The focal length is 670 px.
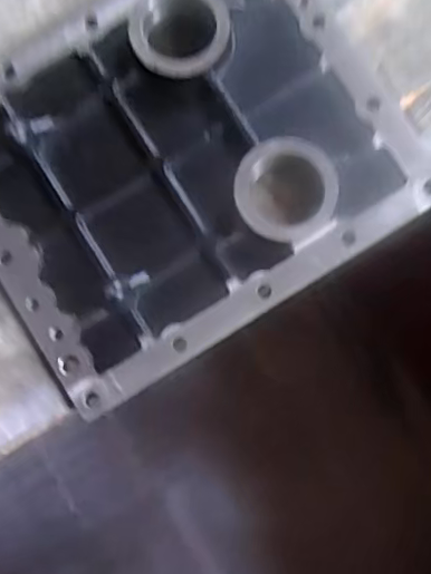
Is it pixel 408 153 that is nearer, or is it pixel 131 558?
pixel 408 153

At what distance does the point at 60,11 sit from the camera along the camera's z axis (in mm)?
432

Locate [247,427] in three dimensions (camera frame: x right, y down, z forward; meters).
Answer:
(0.035, 0.155, 0.724)

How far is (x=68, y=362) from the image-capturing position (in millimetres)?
383

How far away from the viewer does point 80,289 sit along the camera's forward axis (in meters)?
0.388

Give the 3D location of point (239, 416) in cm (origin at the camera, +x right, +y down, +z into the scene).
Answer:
(2.7, 14.3, 72.7)

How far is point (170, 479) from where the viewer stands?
68.0 centimetres

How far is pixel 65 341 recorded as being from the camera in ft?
1.263

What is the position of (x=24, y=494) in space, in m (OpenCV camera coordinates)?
(-0.194, 0.212, 0.684)

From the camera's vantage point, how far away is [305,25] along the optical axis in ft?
1.327

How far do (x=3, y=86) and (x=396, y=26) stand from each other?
24.1 centimetres

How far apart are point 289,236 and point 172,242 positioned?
68 mm

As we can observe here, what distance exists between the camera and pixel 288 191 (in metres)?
0.407

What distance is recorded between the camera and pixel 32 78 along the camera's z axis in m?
0.413

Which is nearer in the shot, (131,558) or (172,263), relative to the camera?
(172,263)

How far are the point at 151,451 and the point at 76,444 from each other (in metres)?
0.078

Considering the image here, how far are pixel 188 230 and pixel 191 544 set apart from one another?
0.416 metres

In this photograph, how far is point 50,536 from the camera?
679 mm

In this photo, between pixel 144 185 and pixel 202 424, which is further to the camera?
pixel 202 424

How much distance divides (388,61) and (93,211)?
200mm

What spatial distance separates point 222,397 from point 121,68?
416 millimetres
